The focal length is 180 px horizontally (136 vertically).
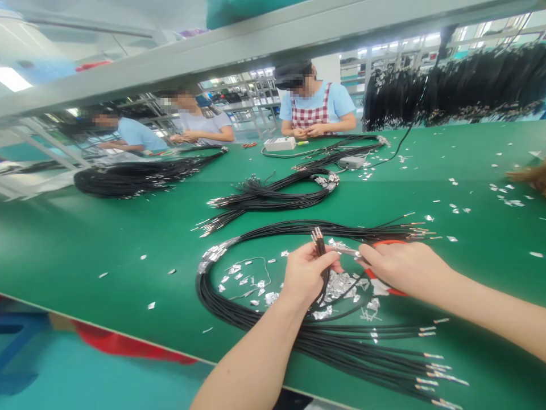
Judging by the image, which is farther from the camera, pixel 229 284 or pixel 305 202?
pixel 305 202

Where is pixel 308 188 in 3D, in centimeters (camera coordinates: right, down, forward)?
(11.9, -7.2, 57.6)

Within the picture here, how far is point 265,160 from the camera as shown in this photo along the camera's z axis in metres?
0.914

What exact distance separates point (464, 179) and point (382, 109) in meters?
1.213

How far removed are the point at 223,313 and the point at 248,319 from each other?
0.050 metres

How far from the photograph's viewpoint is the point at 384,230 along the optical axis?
34.4cm

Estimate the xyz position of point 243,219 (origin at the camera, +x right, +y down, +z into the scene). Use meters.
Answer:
(-0.079, 0.055, 0.539)

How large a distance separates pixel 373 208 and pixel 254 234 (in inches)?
12.80

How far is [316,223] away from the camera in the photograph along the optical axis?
44.1cm

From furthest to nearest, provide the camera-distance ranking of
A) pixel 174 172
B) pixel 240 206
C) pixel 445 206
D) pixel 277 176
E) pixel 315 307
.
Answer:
pixel 174 172, pixel 277 176, pixel 240 206, pixel 445 206, pixel 315 307

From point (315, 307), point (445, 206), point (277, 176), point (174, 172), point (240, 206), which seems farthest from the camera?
point (174, 172)

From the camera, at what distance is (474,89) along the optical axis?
34.70 inches

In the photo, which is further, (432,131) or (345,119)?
(345,119)

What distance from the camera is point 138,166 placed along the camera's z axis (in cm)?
109.2

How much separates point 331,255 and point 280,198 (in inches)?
13.36

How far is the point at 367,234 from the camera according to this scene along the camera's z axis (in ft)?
1.188

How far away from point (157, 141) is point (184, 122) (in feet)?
2.187

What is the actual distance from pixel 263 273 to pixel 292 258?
153 mm

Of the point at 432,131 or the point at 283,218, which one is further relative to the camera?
the point at 432,131

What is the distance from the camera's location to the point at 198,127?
1.424m

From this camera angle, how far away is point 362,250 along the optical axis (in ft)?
0.775

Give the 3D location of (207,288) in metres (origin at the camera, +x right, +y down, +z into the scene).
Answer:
(-0.123, 0.215, 0.378)

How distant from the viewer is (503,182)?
14.89 inches
